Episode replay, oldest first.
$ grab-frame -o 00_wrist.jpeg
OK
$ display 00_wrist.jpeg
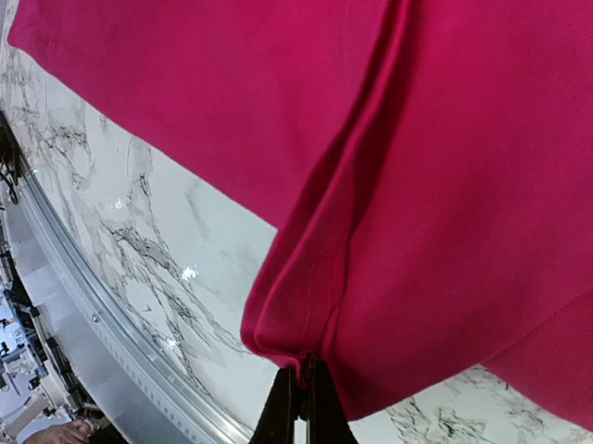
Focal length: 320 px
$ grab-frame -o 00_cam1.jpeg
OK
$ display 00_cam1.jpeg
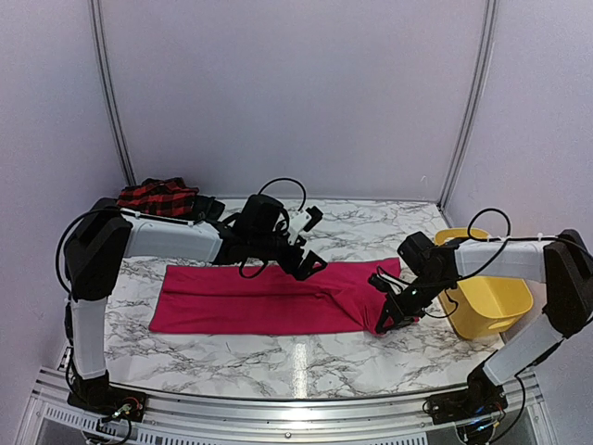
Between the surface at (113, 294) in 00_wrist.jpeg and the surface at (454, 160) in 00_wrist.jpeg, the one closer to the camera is the surface at (454, 160) in 00_wrist.jpeg.
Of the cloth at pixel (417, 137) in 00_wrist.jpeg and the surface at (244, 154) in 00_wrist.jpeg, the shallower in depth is the cloth at pixel (417, 137) in 00_wrist.jpeg.
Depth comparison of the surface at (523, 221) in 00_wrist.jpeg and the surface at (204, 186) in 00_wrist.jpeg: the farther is the surface at (204, 186) in 00_wrist.jpeg.
